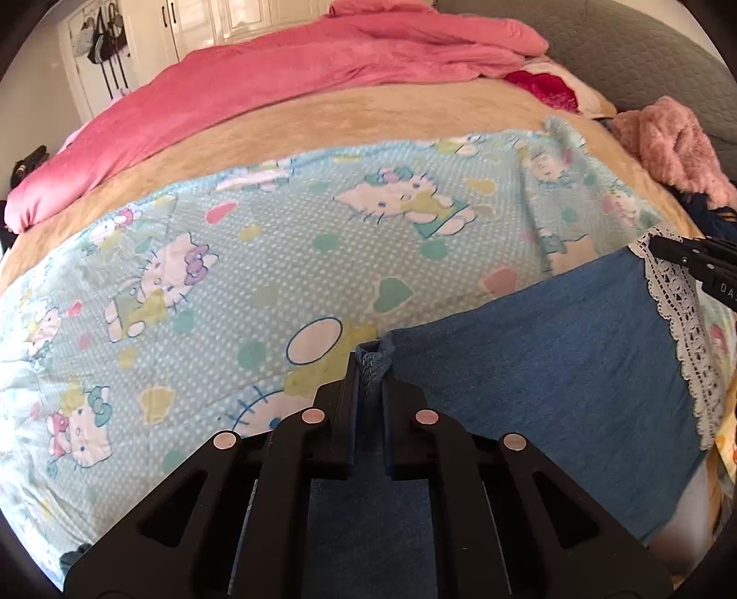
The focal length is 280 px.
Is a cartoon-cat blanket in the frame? Yes
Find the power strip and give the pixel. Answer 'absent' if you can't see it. absent
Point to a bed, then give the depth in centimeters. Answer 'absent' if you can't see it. 369,120, 36.8 cm
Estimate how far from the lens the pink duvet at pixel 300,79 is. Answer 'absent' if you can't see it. 45.6 cm
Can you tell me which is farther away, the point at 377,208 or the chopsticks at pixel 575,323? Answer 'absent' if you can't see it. absent
